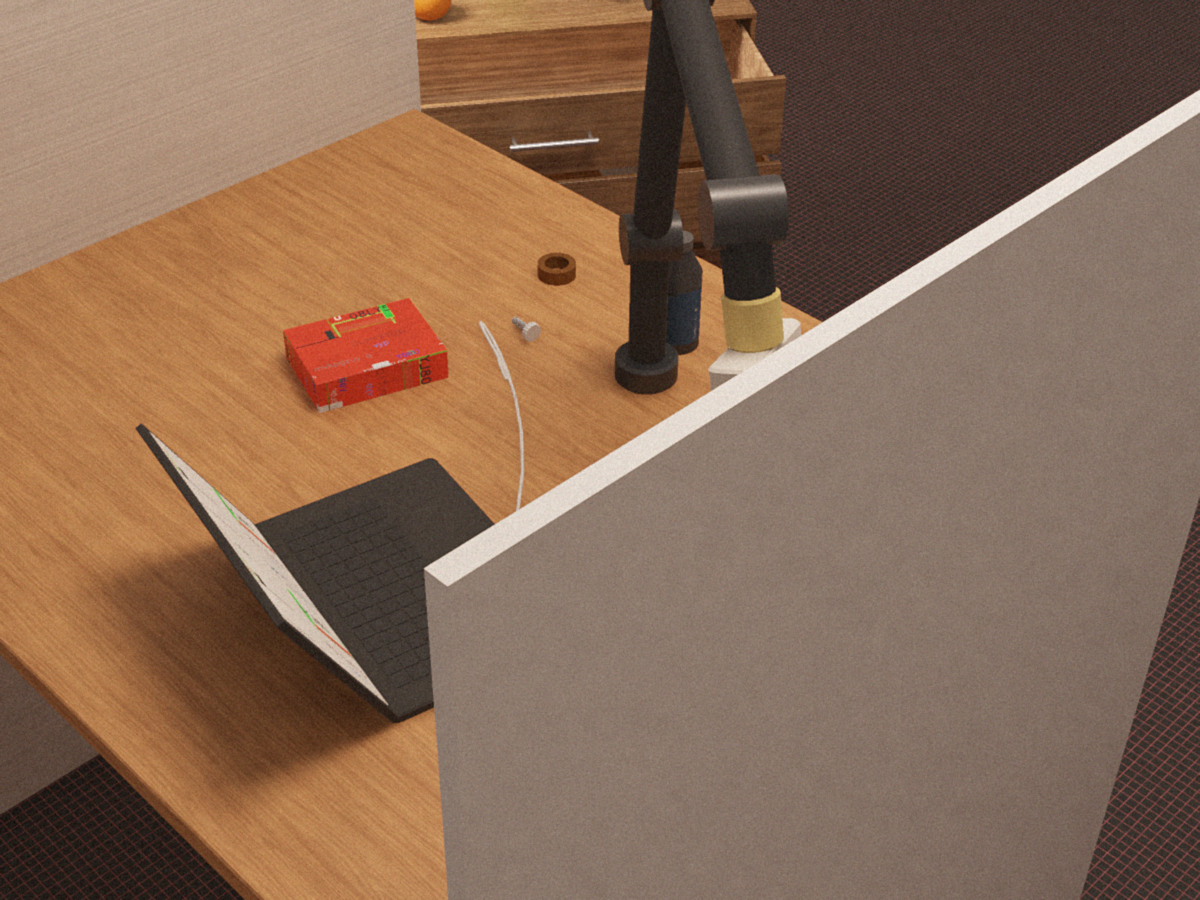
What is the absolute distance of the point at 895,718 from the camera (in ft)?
4.98

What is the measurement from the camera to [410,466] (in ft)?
6.25

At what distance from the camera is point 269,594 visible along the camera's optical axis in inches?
59.46

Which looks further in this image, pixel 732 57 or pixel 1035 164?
pixel 1035 164

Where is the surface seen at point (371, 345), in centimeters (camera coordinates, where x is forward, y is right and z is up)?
(203.3, -27.1, 12.4)

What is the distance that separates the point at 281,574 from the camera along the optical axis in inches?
66.47

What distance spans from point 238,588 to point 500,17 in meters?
1.60

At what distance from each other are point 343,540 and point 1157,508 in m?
0.85

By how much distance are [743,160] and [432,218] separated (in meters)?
0.97

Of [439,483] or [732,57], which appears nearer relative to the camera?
[439,483]

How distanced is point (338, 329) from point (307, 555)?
0.37 metres

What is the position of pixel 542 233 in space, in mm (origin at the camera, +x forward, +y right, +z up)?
(2315, -78, 292)

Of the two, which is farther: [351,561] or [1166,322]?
[351,561]

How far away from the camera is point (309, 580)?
1759mm

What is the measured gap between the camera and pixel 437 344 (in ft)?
6.68

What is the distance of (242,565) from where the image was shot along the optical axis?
1517 millimetres

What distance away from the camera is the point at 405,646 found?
168.5 cm

